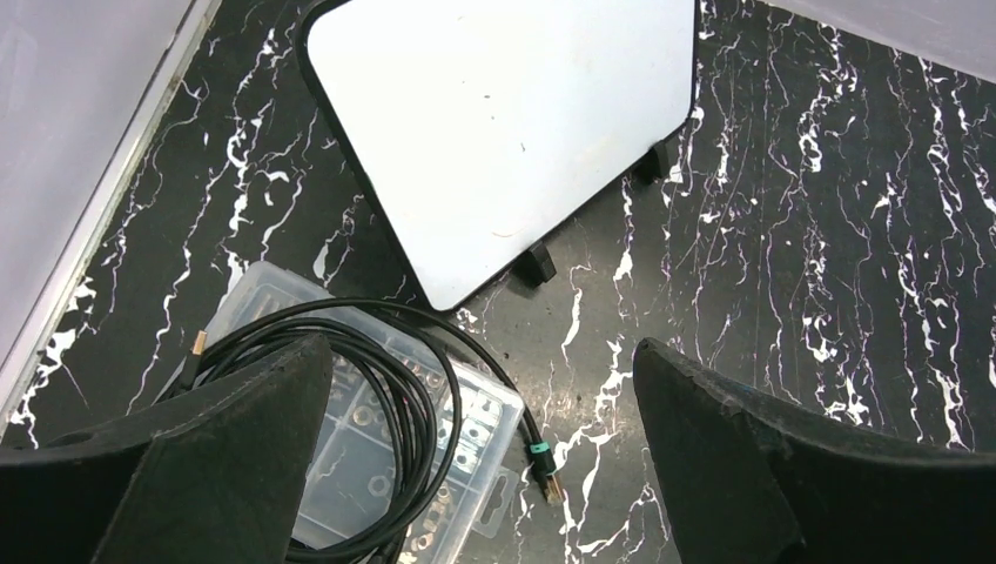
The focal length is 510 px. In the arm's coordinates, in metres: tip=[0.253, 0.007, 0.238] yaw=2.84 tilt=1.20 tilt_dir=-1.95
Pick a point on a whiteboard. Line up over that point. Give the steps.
Whiteboard: pixel (496, 102)
Going straight down, the gripper lands at: (429, 400)
Gap right in the image ~ 0.027 m
Gap up in the image ~ 0.168 m
Image right, in the arm's axes = (cos(yaw), sin(yaw)) = (cos(2.84), sin(2.84)) = (-0.955, 0.297)
Image up, in the arm's axes = (-sin(yaw), cos(yaw)) = (-0.297, -0.955)
Move = gap right * image right + gap up * image up = 0.027 * (-0.955, 0.297) + 0.168 * (-0.297, -0.955) = (-0.076, -0.152) m
New position = tip + move = (0.253, 0.007) + (-0.076, -0.152) = (0.177, -0.145) m
Length of the move = sqrt((-0.076)**2 + (-0.152)**2) = 0.170 m
Lined up before moving (within 0.02 m)? 0.170 >= 0.02, so no
